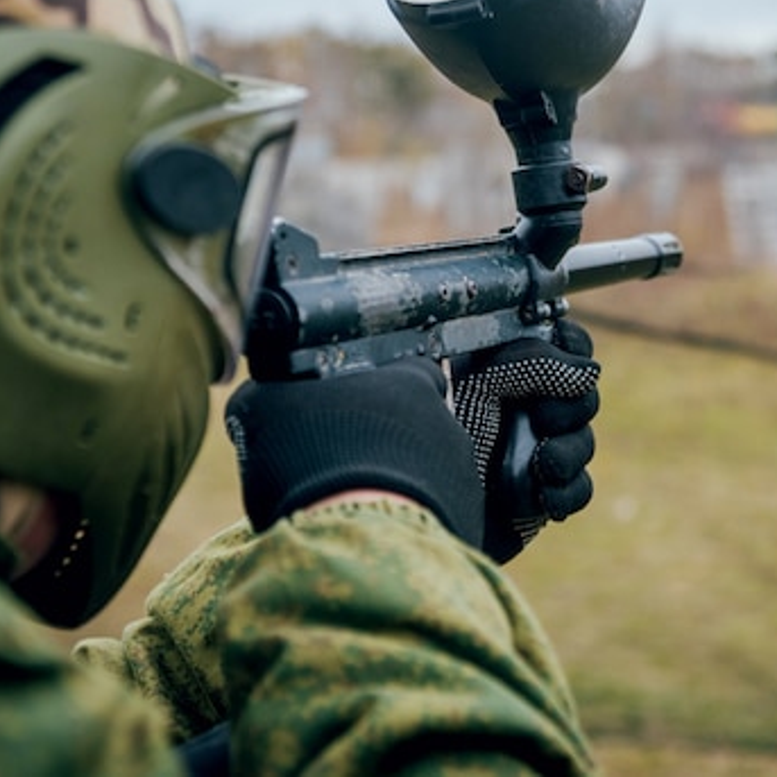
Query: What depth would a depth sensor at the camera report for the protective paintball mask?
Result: 0.935 m
